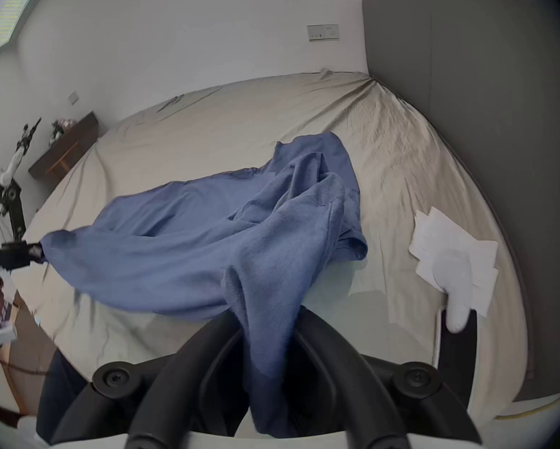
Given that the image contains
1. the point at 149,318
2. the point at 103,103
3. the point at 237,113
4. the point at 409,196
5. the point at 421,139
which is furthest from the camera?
the point at 103,103

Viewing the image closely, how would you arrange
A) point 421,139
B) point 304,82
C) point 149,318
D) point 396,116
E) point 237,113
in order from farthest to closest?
point 304,82, point 237,113, point 396,116, point 421,139, point 149,318

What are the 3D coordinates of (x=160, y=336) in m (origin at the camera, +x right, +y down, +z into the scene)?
(-0.178, 0.174, 0.246)

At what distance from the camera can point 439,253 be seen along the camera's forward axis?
0.837 feet

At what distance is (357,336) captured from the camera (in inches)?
8.81

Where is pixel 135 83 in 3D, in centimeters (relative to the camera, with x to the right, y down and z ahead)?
(-108.6, -106.8, 102.3)

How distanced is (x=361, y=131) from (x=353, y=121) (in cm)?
6.4

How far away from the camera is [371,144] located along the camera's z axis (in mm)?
451

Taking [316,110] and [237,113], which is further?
[237,113]

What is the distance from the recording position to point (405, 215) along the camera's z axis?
31.3cm

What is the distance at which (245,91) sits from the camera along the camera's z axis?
0.898 meters

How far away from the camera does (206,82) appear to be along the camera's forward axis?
109.2 cm

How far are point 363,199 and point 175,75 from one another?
4.835ft

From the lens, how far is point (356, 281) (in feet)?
0.872

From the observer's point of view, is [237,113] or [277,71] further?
[277,71]

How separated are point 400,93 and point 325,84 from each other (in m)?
0.365

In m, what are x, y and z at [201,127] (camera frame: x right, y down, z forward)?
(-0.298, -0.368, 0.675)

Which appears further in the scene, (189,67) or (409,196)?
(189,67)

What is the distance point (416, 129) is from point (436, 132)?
6.7 centimetres

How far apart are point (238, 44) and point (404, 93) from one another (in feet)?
3.218

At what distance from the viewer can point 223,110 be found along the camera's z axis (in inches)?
29.77

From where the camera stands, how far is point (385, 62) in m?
0.646

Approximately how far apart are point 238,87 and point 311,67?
47.0cm
